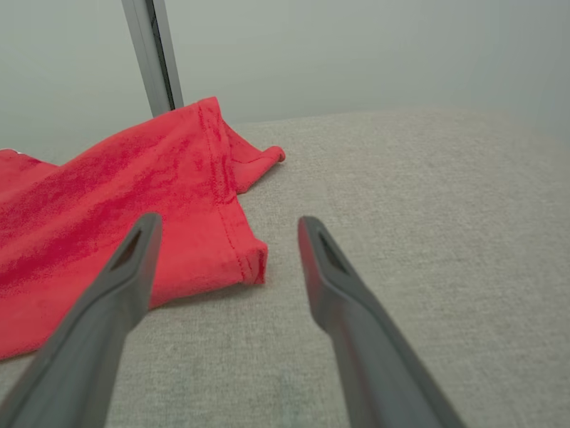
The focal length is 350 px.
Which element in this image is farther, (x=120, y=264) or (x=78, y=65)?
(x=78, y=65)

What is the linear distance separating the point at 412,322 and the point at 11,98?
2.435 ft

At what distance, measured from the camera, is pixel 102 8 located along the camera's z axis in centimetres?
51.0

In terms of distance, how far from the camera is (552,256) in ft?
0.738

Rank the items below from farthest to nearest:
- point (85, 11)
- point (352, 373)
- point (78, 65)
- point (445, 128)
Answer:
point (78, 65) > point (85, 11) > point (445, 128) > point (352, 373)

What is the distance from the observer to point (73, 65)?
0.556m

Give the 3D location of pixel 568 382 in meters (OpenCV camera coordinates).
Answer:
(0.125, 0.075, 0.168)

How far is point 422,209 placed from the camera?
0.835 feet

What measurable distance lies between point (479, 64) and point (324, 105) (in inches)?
10.80

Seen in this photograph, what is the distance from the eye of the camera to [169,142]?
25.7cm

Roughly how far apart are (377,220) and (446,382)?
0.107 m

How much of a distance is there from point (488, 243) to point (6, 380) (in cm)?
27.9

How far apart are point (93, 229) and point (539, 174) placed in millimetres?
331

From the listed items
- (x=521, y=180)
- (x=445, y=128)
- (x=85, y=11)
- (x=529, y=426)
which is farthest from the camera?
(x=85, y=11)

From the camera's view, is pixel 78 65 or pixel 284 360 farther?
pixel 78 65

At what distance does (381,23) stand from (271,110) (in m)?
0.232

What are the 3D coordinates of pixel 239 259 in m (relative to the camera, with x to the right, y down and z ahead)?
(-0.024, 0.023, 0.183)

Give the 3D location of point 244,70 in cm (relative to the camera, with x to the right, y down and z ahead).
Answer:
(-7.2, -25.7, 61.3)

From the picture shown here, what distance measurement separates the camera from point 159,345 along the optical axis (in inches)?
6.69

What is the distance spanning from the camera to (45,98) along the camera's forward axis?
0.583m

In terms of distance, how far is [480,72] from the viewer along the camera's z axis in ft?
2.171

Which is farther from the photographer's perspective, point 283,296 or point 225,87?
point 225,87

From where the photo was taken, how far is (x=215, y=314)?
18.5 cm
